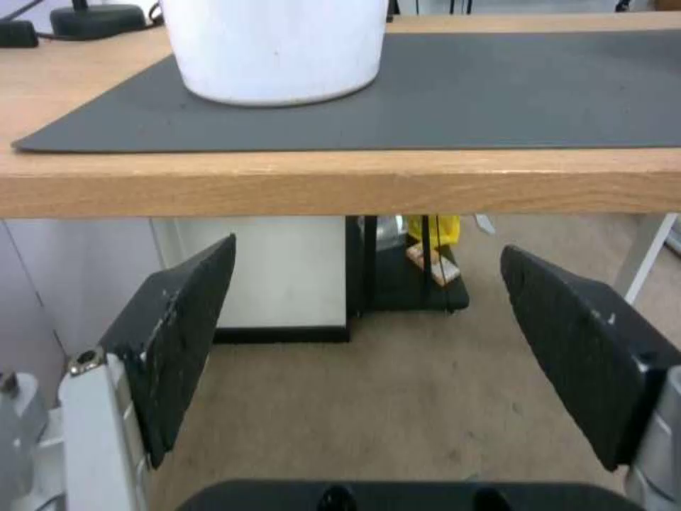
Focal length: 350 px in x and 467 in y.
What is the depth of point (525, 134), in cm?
25.5
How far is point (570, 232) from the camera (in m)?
1.642
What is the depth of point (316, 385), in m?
1.069
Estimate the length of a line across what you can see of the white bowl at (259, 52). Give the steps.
Real span ≈ 18.0 cm
Opposite edges: (174, 52), (380, 52)
Span in pixels = 380 − 174 = 206 px
